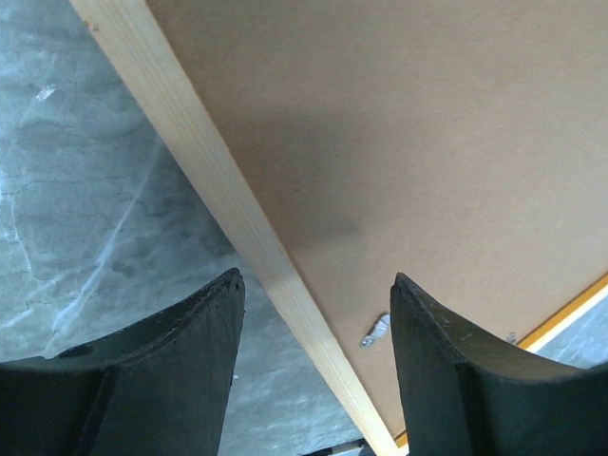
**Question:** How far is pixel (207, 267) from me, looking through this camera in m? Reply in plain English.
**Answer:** Pixel (207, 267) sits 0.164 m from the camera.

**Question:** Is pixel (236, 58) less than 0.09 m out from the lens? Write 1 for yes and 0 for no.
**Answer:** 0

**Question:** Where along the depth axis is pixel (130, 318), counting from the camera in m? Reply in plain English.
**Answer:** Pixel (130, 318) sits 0.161 m from the camera.

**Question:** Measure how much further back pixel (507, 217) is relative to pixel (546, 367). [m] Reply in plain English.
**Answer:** Along the viewing axis, pixel (507, 217) lies beyond pixel (546, 367) by 0.152 m.

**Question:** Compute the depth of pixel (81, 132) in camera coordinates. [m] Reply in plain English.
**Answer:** The depth at pixel (81, 132) is 0.124 m.

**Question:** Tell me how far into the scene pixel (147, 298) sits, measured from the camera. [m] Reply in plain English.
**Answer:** Pixel (147, 298) appears at a camera distance of 0.160 m.

